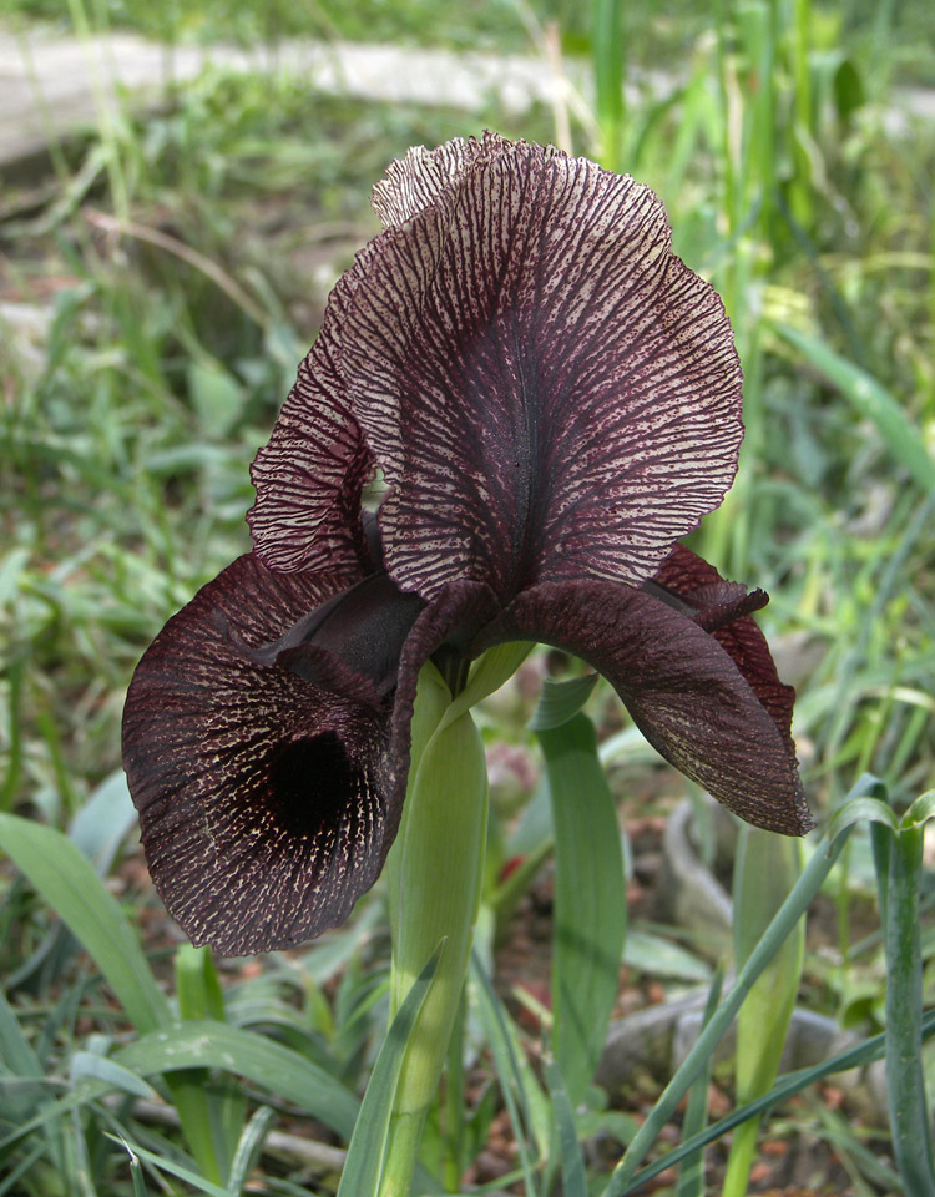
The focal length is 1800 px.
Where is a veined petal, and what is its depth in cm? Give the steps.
Position in the image: (535, 374)
Opposite edges: (490, 139), (576, 576)
Apparent size = √((576 − 490)² + (576 − 139)²) = 445 px
True size ≈ 7.1 cm
Depth = focal length × true size / apparent size = 1800 × 7.1 / 445 = 28.7 cm
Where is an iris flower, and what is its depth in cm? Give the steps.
Position in the image: (460, 545)
Opposite edges: (205, 938), (660, 208)
Apparent size = √((660 − 205)² + (938 − 208)²) = 860 px
True size ≈ 13.7 cm
Depth = focal length × true size / apparent size = 1800 × 13.7 / 860 = 28.7 cm
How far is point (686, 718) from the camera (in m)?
0.280
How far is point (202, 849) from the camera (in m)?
0.287
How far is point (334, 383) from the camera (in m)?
0.287
